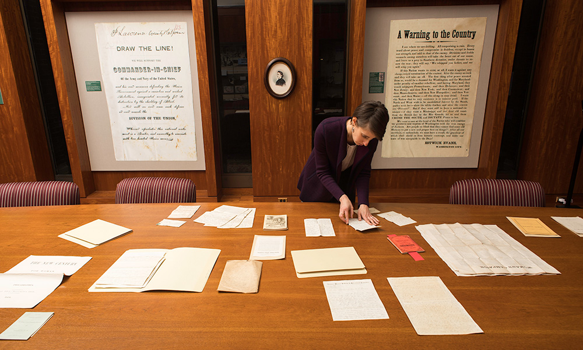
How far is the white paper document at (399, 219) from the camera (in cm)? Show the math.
Edges: (377, 215), (416, 222)
Physical span ~ 21.9 cm
Span in pixels = sqrt((416 - 377)**2 + (222 - 215)**2) = 40 px
Focal length ~ 310 px
Depth = focal length * physical span / span in pixels = 310 * 21.9 / 40 = 169.7 cm
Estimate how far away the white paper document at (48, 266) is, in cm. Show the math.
Edges: (5, 272), (91, 257)
Physical span ~ 36.1 cm
Span in pixels = sqrt((91 - 5)**2 + (272 - 257)**2) = 87 px
Depth = focal length * physical span / span in pixels = 310 * 36.1 / 87 = 128.6 cm
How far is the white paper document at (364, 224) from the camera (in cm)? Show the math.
Edges: (349, 219), (379, 226)
Physical span ~ 16.4 cm
Span in pixels = sqrt((379 - 349)**2 + (226 - 219)**2) = 31 px
Depth = focal length * physical span / span in pixels = 310 * 16.4 / 31 = 164.0 cm
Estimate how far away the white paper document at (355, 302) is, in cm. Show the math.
Edges: (323, 281), (388, 318)
Physical span ~ 25.7 cm
Span in pixels = sqrt((388 - 323)**2 + (318 - 281)**2) = 75 px
Depth = focal length * physical span / span in pixels = 310 * 25.7 / 75 = 106.2 cm
